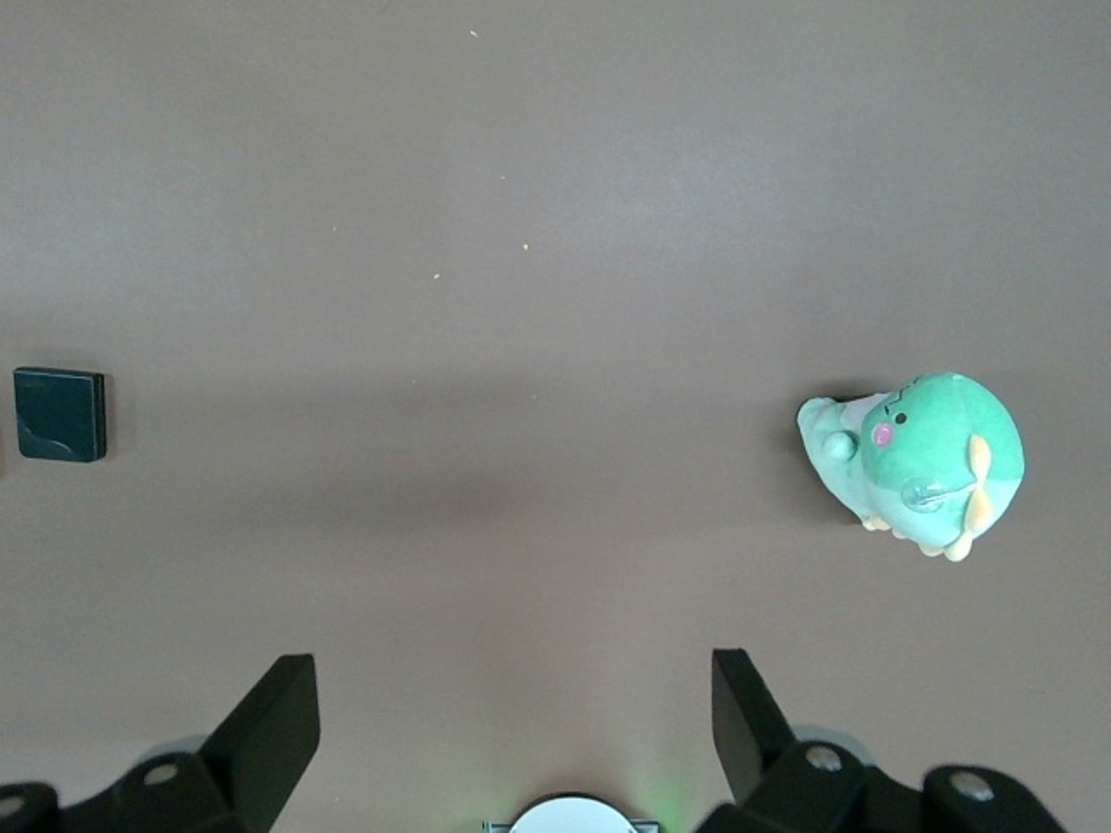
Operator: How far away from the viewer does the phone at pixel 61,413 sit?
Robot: 61.0 cm
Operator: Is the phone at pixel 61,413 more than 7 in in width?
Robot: No
